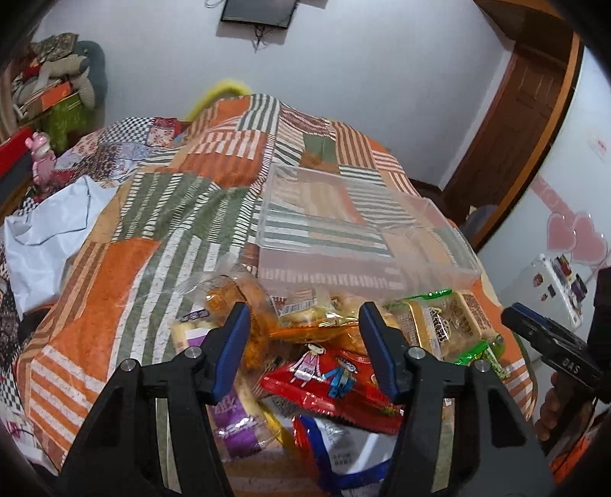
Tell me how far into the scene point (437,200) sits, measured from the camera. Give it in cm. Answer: 205.4
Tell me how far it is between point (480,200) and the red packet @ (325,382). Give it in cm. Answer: 224.8
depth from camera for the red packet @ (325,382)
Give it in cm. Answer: 11.5
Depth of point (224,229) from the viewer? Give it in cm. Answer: 27.3
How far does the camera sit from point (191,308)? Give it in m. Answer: 0.195
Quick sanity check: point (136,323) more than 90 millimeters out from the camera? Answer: Yes.
